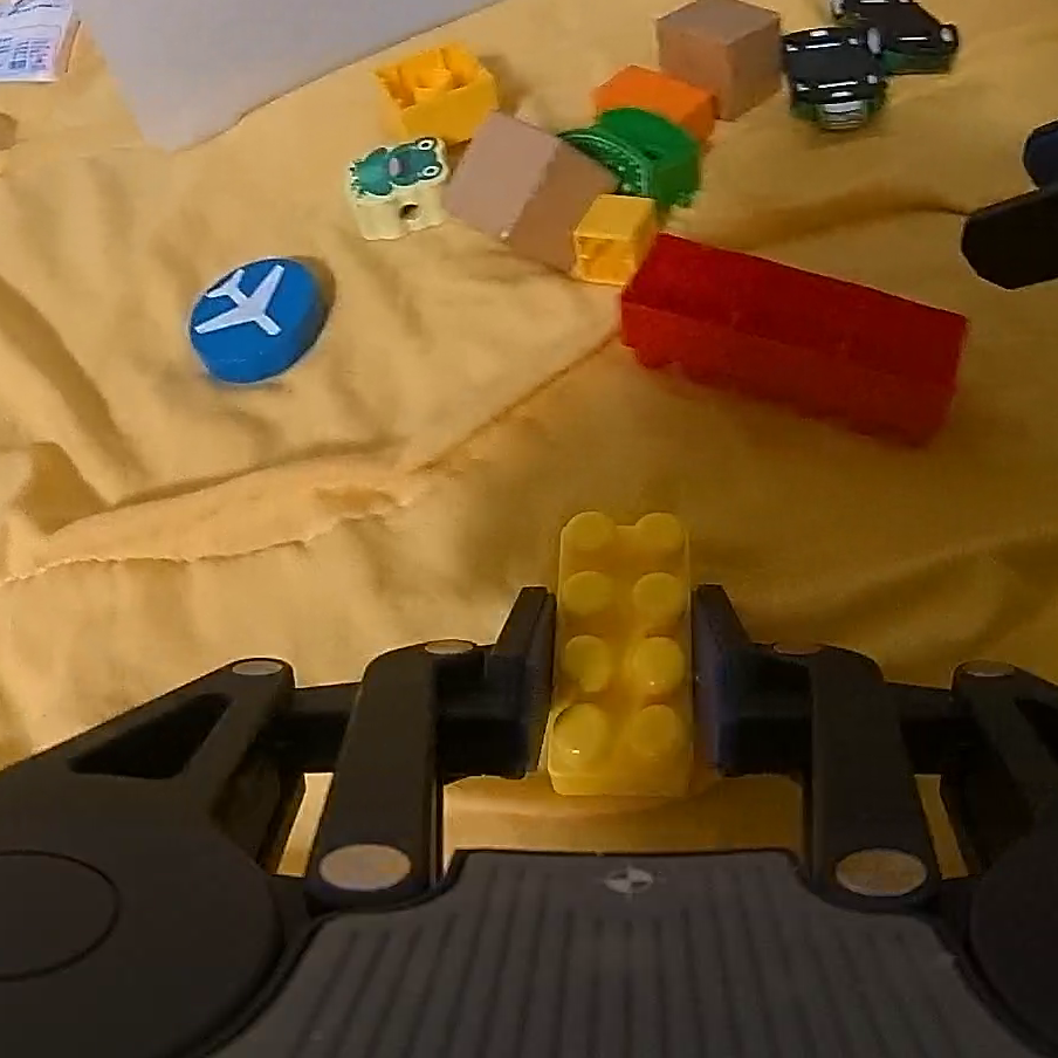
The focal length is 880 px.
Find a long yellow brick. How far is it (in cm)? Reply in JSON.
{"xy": [623, 653], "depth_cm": 13.8}
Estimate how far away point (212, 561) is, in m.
0.18
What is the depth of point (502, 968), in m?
0.05
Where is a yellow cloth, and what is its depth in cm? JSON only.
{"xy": [38, 495], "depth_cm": 18.6}
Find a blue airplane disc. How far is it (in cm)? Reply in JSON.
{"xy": [260, 322], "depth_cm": 22.0}
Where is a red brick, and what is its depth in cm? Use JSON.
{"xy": [792, 337], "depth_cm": 17.9}
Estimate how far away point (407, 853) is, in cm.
6.3
